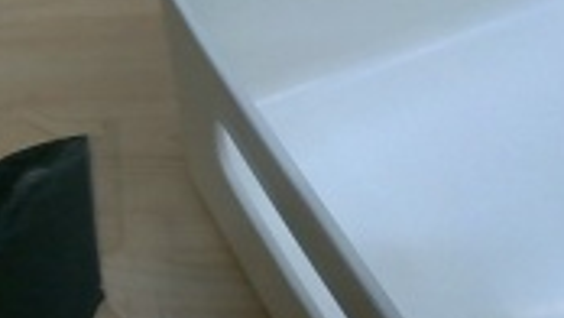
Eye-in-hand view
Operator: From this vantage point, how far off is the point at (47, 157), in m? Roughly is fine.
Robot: 0.09 m.
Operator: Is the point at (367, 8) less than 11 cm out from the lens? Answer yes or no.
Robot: No.
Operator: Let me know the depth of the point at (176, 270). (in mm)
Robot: 225 mm.
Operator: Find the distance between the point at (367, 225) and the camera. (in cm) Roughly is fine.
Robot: 24 cm.
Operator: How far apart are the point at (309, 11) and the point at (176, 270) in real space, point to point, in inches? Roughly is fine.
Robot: 4 in.
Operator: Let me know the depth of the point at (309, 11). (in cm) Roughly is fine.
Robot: 25 cm.
